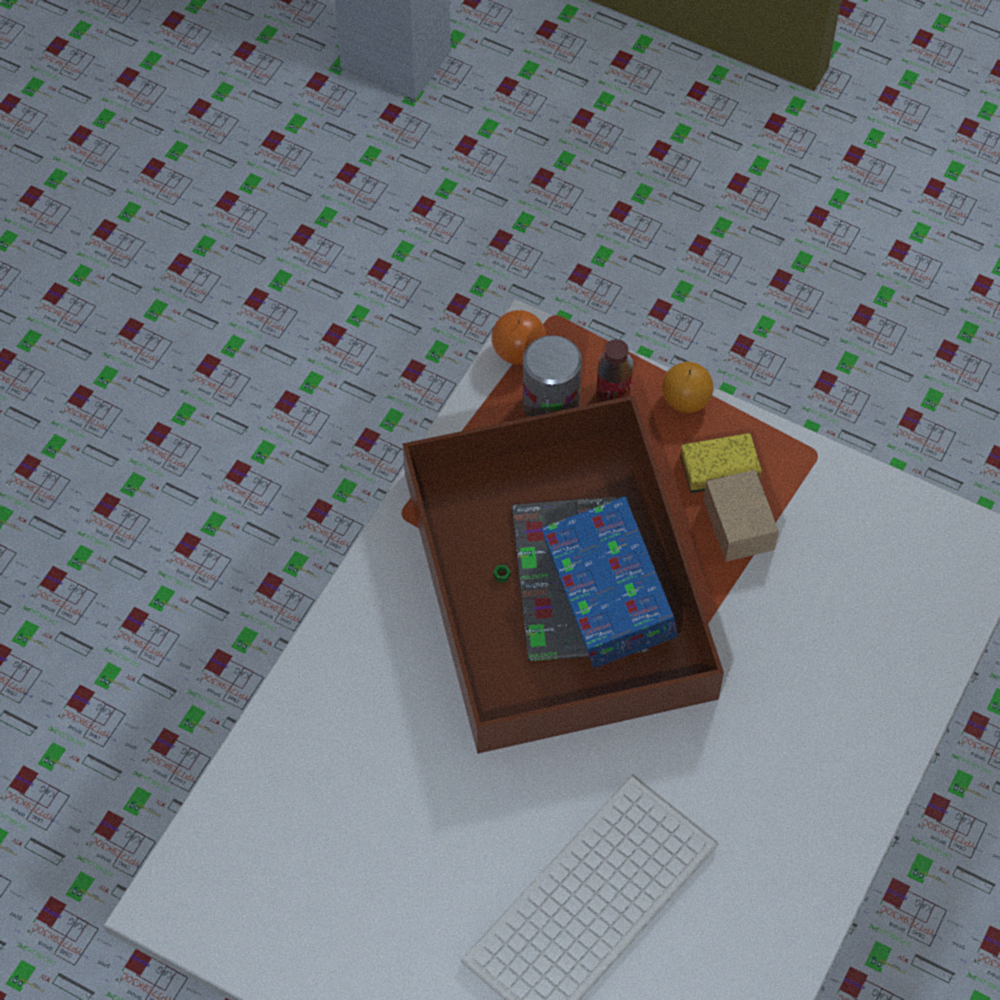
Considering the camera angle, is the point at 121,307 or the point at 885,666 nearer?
the point at 885,666

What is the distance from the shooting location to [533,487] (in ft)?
9.57

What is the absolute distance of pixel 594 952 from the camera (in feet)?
8.51

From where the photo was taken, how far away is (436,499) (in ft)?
9.54

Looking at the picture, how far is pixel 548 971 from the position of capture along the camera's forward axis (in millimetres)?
2585

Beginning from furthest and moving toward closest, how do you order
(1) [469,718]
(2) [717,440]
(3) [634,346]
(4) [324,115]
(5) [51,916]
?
(4) [324,115] > (3) [634,346] > (5) [51,916] > (2) [717,440] > (1) [469,718]

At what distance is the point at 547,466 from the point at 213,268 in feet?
4.75

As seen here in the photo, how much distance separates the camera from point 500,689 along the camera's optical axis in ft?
9.10

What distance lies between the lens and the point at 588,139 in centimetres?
435.0

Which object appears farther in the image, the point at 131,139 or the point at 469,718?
the point at 131,139

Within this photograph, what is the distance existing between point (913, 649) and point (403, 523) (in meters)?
0.65

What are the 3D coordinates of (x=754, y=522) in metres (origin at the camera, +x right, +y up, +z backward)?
(0.315, -0.028, -2.837)

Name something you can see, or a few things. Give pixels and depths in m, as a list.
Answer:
- box (610, 582): 2.756 m
- sponge (718, 459): 2.910 m

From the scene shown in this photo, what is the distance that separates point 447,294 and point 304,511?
51.5cm

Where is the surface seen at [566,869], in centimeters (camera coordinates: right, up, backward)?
(7.7, -42.7, -264.7)

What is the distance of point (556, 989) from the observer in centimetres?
257.2

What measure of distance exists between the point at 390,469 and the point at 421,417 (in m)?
0.12

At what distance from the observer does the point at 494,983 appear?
8.460ft
